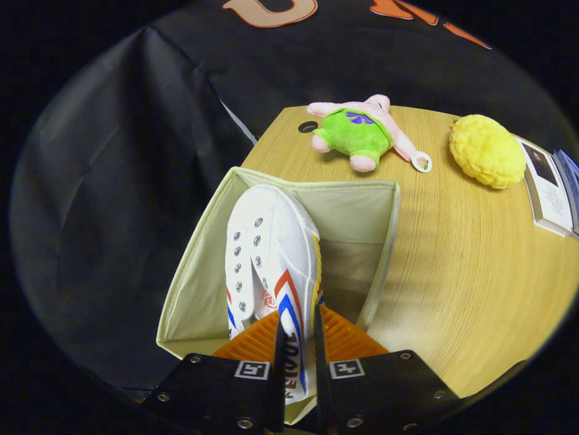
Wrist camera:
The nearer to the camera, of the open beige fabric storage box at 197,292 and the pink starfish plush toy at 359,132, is the open beige fabric storage box.
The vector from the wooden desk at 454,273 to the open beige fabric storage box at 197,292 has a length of 39.8 cm.
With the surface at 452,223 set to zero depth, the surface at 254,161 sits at 32.8 cm.
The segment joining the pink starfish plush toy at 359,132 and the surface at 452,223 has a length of 26.8 cm.
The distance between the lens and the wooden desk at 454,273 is 23.4 cm.
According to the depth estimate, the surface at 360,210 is 23.6 cm from the camera.
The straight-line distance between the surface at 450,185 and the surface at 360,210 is 25.7 cm.
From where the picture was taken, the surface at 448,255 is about 25.7 cm away.
